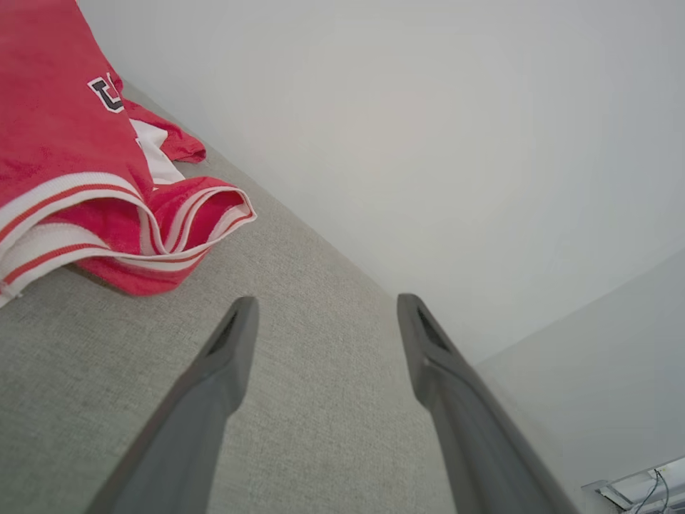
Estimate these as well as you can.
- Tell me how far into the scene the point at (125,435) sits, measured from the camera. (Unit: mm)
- The depth is 157 millimetres.
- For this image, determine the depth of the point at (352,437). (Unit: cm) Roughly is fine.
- About 25 centimetres.
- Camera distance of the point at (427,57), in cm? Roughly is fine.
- About 48 centimetres from the camera.
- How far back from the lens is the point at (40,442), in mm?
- It's about 136 millimetres away.
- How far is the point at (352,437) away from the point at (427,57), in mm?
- Close to 472 millimetres.
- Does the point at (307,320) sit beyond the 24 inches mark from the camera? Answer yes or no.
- no
